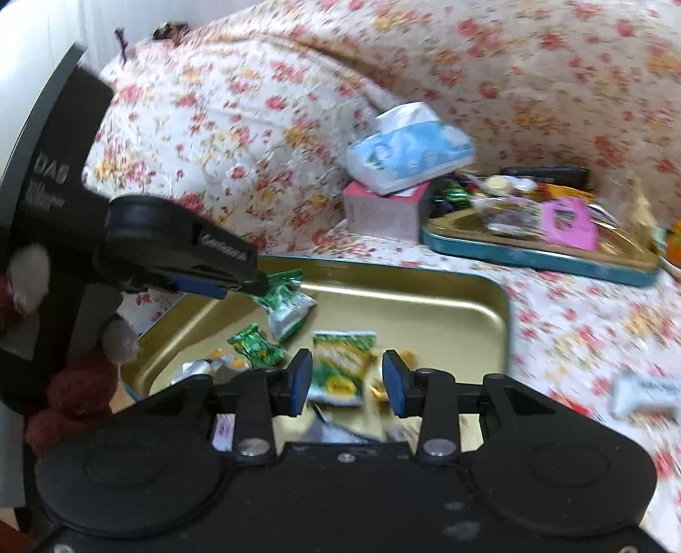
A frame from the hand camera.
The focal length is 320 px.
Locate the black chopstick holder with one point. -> I don't see a black chopstick holder.
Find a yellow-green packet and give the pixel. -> x=340, y=366
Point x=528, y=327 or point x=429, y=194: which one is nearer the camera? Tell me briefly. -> Between point x=528, y=327 and point x=429, y=194, the one that comes first in depth is point x=528, y=327.
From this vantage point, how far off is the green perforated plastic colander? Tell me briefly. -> I don't see the green perforated plastic colander anywhere in the frame.
